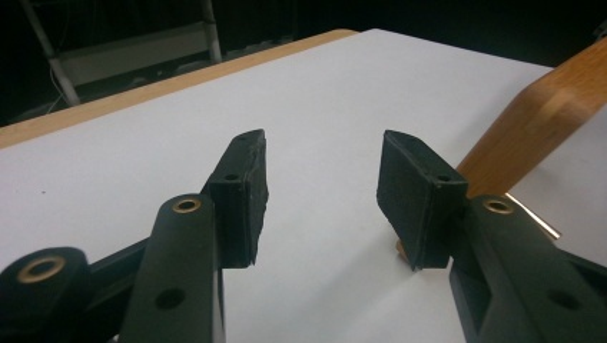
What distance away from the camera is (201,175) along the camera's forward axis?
257 millimetres

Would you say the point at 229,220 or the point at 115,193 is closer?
the point at 229,220

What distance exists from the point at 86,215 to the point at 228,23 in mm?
1980

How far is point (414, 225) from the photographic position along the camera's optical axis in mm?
87

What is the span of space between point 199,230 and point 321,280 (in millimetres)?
128

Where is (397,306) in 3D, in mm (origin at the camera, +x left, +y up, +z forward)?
(-51, -73, 168)

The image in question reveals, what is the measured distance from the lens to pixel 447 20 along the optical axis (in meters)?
0.885

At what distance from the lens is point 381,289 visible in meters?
0.176

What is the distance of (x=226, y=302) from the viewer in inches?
6.68

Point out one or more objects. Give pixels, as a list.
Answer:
- wooden block (537, 122)

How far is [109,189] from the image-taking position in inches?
9.54

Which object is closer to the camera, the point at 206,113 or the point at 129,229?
the point at 129,229

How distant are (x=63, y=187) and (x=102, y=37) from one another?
1589 mm

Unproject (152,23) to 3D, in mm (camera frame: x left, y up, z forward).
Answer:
(784, 770, 1598)

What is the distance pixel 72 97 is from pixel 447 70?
4.934 feet

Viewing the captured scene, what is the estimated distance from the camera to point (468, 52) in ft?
1.644

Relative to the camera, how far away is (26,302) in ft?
0.171

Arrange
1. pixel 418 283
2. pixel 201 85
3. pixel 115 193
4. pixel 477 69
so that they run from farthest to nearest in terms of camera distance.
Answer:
pixel 477 69
pixel 201 85
pixel 115 193
pixel 418 283
